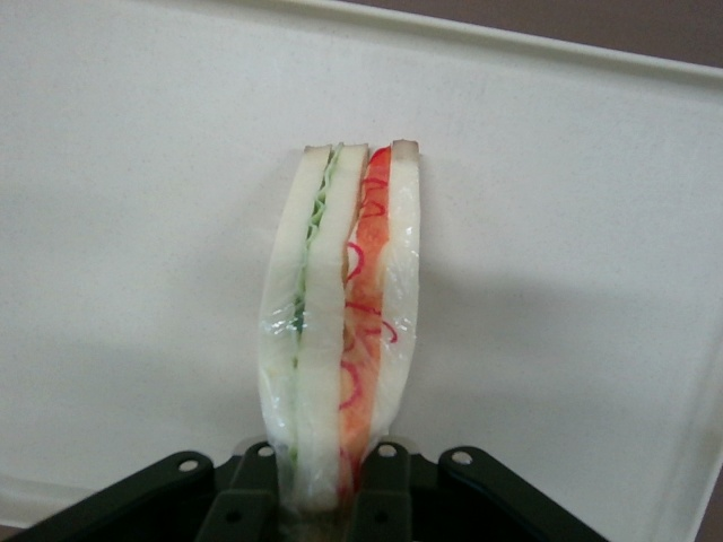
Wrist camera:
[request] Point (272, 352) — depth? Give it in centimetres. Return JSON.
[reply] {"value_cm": 12.3}
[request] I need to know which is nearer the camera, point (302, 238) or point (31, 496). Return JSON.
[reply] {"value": "point (302, 238)"}
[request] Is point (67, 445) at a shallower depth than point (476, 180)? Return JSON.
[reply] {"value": false}
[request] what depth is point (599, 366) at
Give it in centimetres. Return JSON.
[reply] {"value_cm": 20.9}
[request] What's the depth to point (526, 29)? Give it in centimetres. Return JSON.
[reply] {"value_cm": 18.2}
